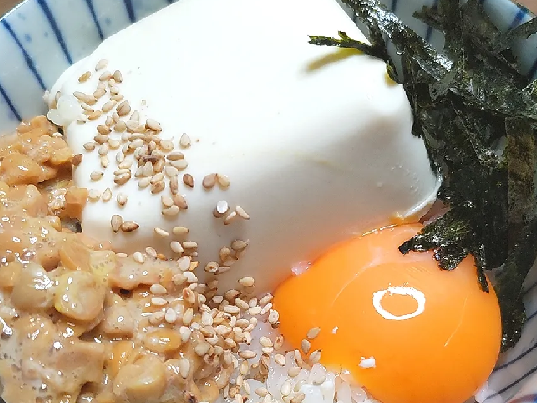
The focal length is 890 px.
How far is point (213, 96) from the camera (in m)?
0.17
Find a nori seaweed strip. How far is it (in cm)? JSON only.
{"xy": [520, 174], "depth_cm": 17.2}
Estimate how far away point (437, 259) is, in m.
0.17
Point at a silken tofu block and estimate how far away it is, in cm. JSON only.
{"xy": [242, 129], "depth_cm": 16.8}
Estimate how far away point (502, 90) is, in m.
0.18
